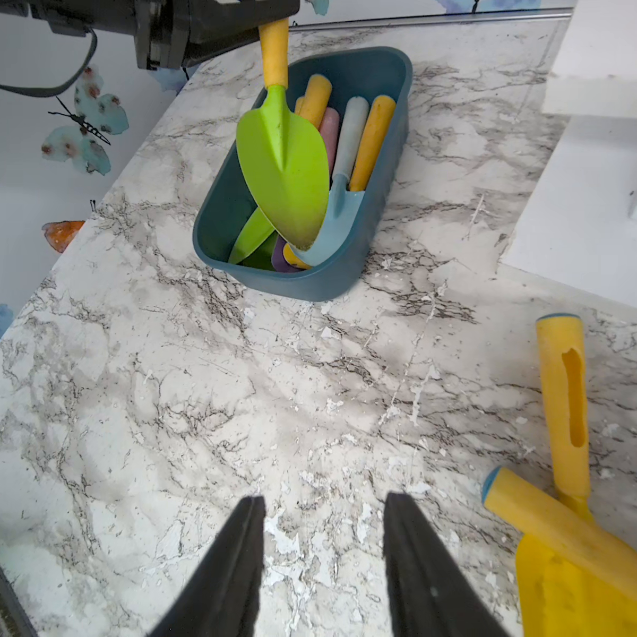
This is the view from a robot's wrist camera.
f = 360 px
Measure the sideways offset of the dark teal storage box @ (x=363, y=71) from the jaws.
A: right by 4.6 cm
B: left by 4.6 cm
A
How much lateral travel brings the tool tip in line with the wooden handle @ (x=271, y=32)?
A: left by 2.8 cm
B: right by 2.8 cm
A
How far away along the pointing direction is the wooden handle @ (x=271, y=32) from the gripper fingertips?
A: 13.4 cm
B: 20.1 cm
B
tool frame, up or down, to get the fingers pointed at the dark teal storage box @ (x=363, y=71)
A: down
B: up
B
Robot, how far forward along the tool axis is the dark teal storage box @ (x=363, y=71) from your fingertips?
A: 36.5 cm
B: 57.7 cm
A
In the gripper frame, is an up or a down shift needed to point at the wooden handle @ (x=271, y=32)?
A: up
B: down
A
